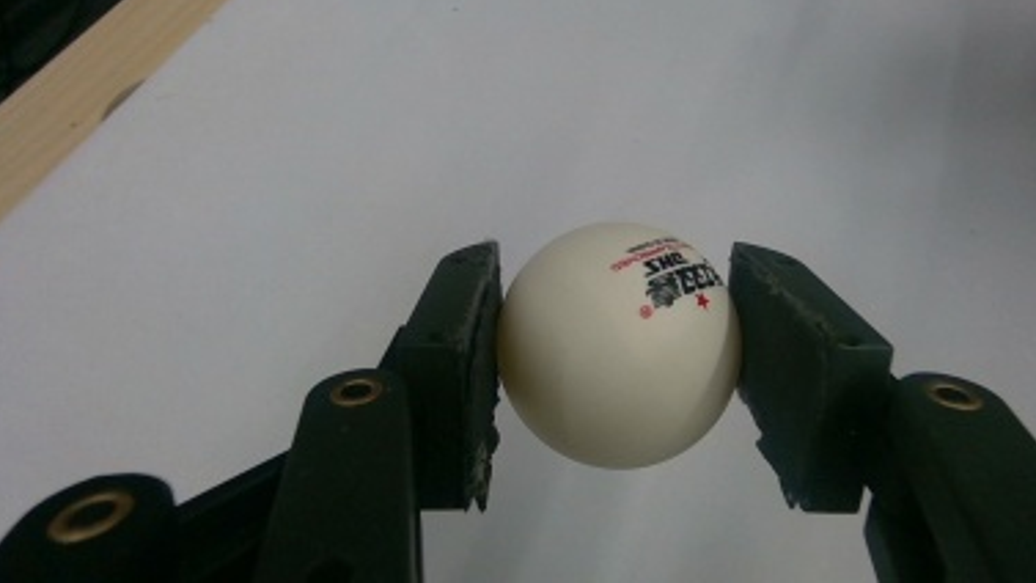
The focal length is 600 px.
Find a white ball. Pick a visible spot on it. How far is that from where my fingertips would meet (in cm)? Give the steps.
Where the fingertips would meet: at (614, 293), depth: about 11.4 cm
White ball: at (619, 342), depth: about 7.2 cm
Forward = object depth - fingertip depth = 7.2 - 11.4 = -4.2 cm
Right of the fingertips: about -0.3 cm
Down from the fingertips: about 0.3 cm
Total distance = sqrt(forward^2 + right^2 + down^2) = sqrt((-4.2)^2 + (-0.3)^2 + 0.3^2) = 4.2 cm
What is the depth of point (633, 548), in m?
0.180
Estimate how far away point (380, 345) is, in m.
0.218
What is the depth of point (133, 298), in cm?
23.4
